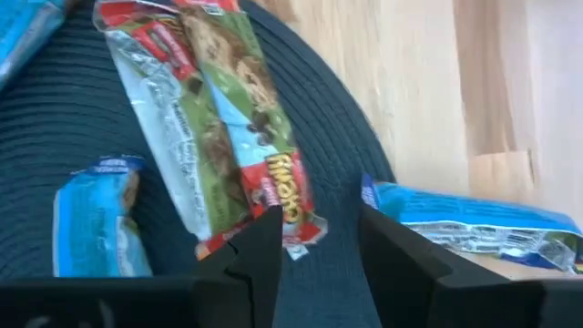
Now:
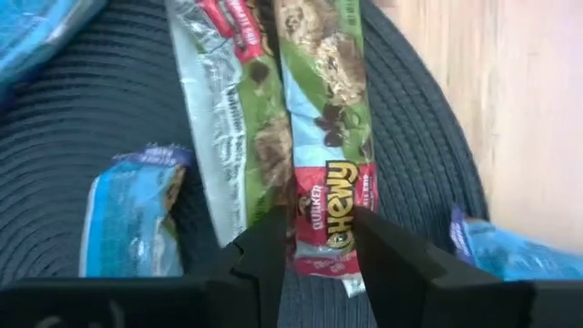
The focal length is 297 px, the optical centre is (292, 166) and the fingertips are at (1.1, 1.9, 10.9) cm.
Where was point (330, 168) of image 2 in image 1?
[268, 161]
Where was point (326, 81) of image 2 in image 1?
[249, 93]
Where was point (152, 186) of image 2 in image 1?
[110, 191]
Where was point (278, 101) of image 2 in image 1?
[213, 111]
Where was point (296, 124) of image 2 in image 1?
[232, 132]
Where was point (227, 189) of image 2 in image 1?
[185, 182]
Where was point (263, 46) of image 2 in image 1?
[195, 64]
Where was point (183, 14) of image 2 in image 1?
[123, 47]
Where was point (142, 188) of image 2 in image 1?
[101, 194]
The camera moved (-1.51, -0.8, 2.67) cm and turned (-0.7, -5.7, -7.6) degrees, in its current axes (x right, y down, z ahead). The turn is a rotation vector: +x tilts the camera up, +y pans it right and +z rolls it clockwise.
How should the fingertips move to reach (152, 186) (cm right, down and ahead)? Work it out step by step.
Same point in image 1: (110, 191)
Lens distortion: small
Corrected for the turn = (110, 191) rotated by (0.7, 5.7, 7.6) degrees = (147, 165)
Disparity in y = 165 - 186 = -21 px
Pixels from centre = 165 - 166 = -1 px
Depth = (focal length · move down - pixels from centre · move ahead) / disparity = (297 · (-0.8) - (-1) · 2.67) / (-21) = (-237.6 - (-2.67)) / (-21) = -234.93 / (-21) = 11.2 cm
Right of the camera = (x - centre x) · depth / focal length = (152 - 292) · 11.2 / 297 = -5.3 cm
Down from the camera = (y - centre y) · depth / focal length = (186 - 166) · 11.2 / 297 = 0.8 cm
Offset = (right, down, depth) - fingertips = (-5.3, 0.8, 11.2) - (1.1, 1.9, 10.9) = (-6.4, -1.1, 0.3) cm
Between the fingers? no
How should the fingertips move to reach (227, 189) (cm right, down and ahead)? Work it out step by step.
Same point in image 1: (185, 182)
Lens distortion: small
Corrected for the turn = (185, 182) rotated by (0.7, 5.7, 7.6) degrees = (216, 166)
Disparity in y = 166 - 189 = -23 px
Pixels from centre = 166 - 166 = 0 px
Depth = (focal length · move down - pixels from centre · move ahead) / disparity = (297 · (-0.8) - 0 · 2.67) / (-23) = (-237.6 - 0) / (-23) = -237.6 / (-23) = 10.3 cm
Right of the camera = (x - centre x) · depth / focal length = (227 - 292) · 10.3 / 297 = -2.3 cm
Down from the camera = (y - centre y) · depth / focal length = (189 - 166) · 10.3 / 297 = 0.8 cm
Offset = (right, down, depth) - fingertips = (-2.3, 0.8, 10.3) - (1.1, 1.9, 10.9) = (-3.4, -1.1, -0.6) cm
Between the fingers? maybe
